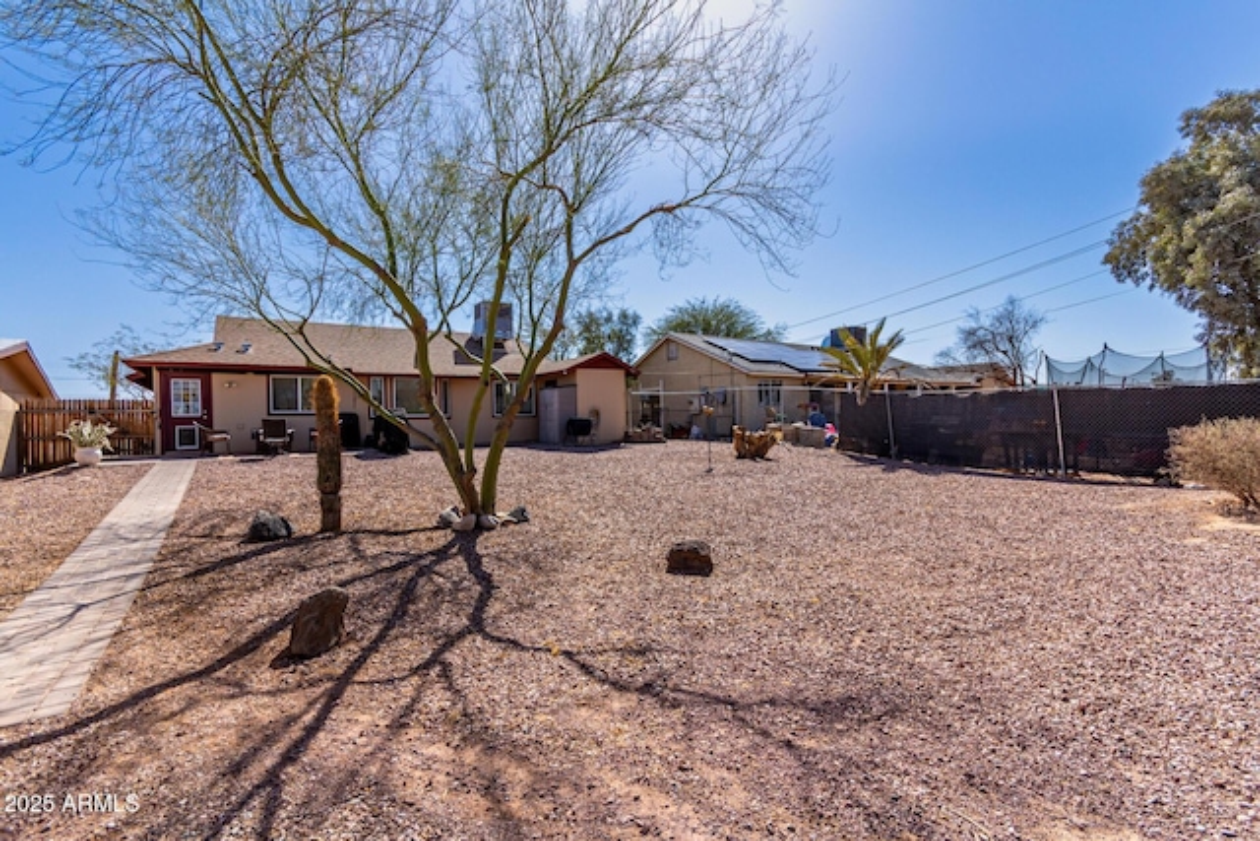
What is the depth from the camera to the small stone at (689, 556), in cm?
520.3
